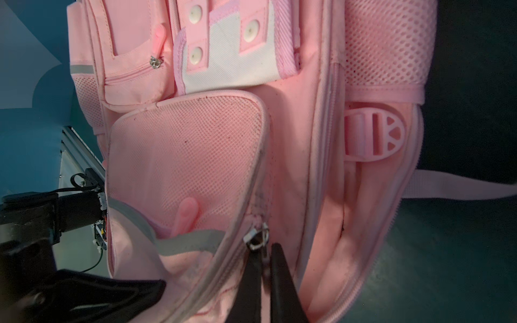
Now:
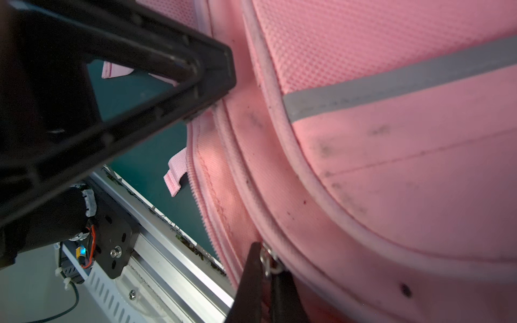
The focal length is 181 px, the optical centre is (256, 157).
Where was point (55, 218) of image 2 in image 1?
[78, 214]
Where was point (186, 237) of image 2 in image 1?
hidden
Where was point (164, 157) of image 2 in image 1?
hidden
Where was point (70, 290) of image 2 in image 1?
[98, 255]
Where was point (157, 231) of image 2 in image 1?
hidden
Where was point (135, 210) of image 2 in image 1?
hidden
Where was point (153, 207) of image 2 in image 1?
hidden
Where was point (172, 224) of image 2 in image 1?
hidden
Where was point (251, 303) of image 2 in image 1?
on the gripper
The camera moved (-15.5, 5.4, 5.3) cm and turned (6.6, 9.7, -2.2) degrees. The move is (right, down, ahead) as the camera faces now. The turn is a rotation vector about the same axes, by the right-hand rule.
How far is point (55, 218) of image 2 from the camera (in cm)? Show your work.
Same point in image 1: (78, 214)
Lens distortion: small
With the camera's turn undone = (78, 214) rotated by (-6.6, -9.7, 2.2) degrees = (-11, 245)
Disparity in x = -11 − 55 = -66 px
Pixels from centre = -11 − 256 = -267 px
Depth = (focal length × move right − pixels from centre × move ahead) / disparity = (181 × (-15.5) − (-267) × 5.3) / (-66) = (-2805.5 − (-1415.1)) / (-66) = -1390.4 / (-66) = 21.1 cm
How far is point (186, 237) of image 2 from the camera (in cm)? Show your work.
Same point in image 1: hidden, so can't triangulate
Depth by eye ≈ 20.1 cm
